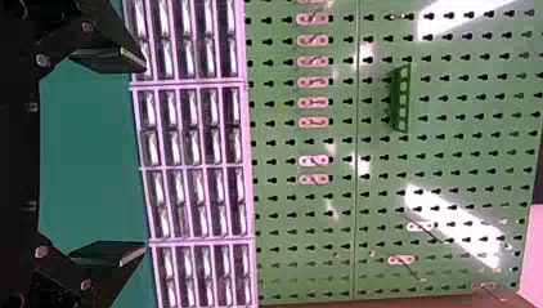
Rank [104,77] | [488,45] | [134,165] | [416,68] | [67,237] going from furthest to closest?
[488,45], [416,68], [134,165], [104,77], [67,237]

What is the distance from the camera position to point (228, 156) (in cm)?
57.2

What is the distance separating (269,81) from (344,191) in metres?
0.35

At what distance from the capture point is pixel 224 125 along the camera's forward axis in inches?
21.99

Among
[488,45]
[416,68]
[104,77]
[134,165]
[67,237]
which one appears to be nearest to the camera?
[67,237]

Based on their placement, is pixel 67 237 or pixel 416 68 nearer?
pixel 67 237

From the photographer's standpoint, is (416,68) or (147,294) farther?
(416,68)

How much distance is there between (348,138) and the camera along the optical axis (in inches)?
29.17

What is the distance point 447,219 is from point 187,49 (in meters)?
0.79

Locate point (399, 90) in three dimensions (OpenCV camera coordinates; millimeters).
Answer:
(312, -154, 675)

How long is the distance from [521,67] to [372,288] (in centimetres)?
70.3

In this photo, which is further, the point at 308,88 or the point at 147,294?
the point at 308,88

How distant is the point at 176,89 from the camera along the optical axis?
1.791 feet

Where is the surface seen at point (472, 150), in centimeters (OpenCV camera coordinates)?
(53.6, -1.0, 73.0)

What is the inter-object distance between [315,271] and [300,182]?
0.27 metres

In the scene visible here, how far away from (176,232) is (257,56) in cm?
45.3

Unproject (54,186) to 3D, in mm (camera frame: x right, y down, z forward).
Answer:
(-276, 41, 350)

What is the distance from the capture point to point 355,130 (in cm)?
71.9

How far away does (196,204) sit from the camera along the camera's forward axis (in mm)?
588

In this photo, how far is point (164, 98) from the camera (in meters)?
0.55

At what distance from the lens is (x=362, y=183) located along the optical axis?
743 mm

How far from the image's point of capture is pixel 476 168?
73.9cm

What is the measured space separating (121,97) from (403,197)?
0.72m
